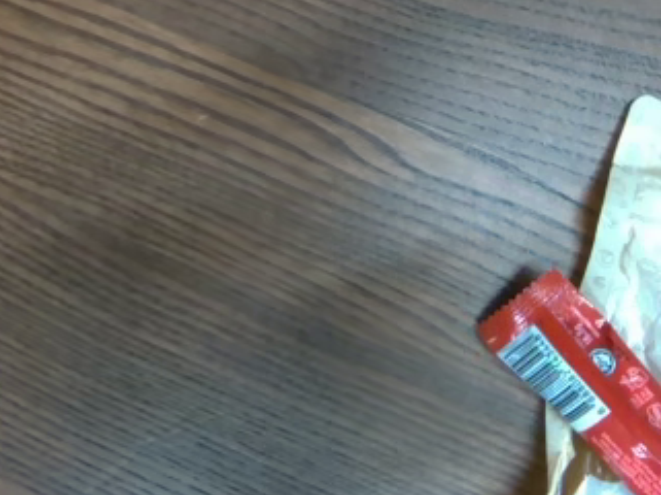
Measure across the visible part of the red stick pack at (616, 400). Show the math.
Physical span ≈ 2.7 cm
Edges: (583, 433), (646, 371)
Apparent span = √((646 - 583)² + (433 - 371)²) = 88 px
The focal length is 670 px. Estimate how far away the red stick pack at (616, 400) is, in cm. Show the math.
Depth = focal length · physical span / apparent span = 670 · 2.7 / 88 = 20.6 cm
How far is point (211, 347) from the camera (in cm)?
22.1
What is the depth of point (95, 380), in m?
0.221
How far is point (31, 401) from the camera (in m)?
0.222
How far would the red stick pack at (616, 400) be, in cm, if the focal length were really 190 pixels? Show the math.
Depth = focal length · physical span / apparent span = 190 · 2.7 / 88 = 5.8 cm
